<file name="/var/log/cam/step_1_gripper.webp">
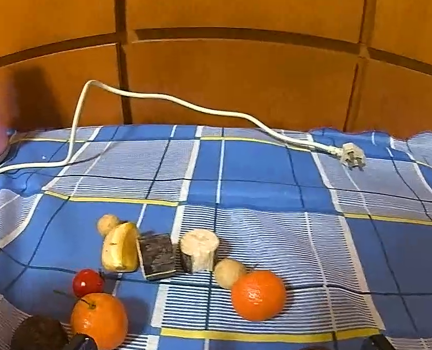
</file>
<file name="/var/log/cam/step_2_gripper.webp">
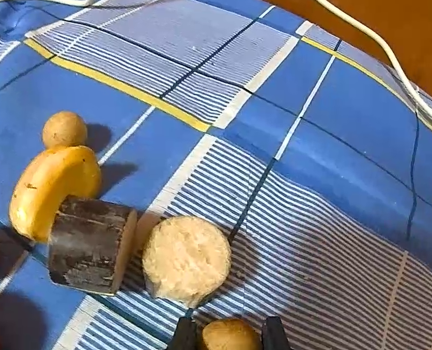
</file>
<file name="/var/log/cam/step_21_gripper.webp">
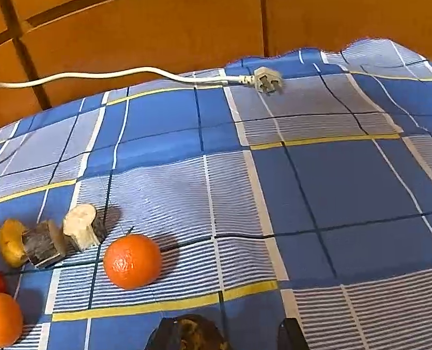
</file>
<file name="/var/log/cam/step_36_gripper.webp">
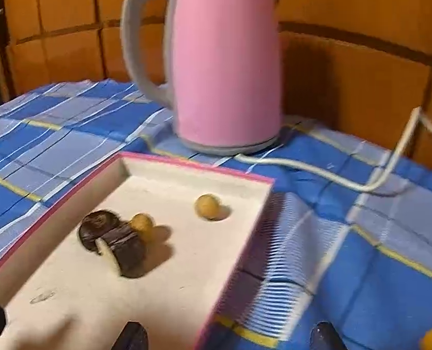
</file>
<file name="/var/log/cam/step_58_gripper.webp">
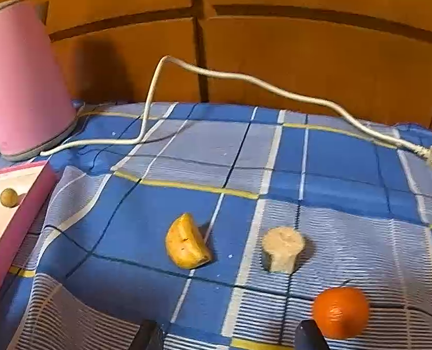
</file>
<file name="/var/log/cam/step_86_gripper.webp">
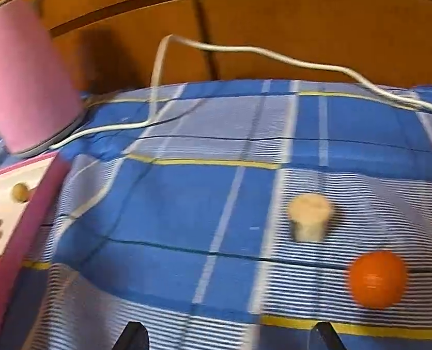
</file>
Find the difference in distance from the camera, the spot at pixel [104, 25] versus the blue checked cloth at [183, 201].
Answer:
Approximately 206 mm.
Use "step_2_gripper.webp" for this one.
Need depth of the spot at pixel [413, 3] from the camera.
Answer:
Approximately 245 mm.
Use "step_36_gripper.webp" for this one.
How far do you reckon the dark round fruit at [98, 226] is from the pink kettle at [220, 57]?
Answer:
Approximately 217 mm.
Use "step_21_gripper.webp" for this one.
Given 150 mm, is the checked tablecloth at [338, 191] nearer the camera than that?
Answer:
Nope.
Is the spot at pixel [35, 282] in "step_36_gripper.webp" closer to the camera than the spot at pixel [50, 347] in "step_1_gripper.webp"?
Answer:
Nope.
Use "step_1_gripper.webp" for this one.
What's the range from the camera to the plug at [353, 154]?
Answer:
Approximately 412 mm.
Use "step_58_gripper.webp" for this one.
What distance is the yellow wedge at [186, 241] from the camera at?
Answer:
Approximately 238 mm.
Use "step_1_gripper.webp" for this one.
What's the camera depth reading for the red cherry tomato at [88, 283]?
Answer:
Approximately 213 mm.
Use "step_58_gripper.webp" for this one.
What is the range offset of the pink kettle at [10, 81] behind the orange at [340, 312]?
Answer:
Approximately 191 mm.
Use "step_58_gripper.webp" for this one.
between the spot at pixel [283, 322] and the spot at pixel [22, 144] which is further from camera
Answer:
The spot at pixel [22, 144].
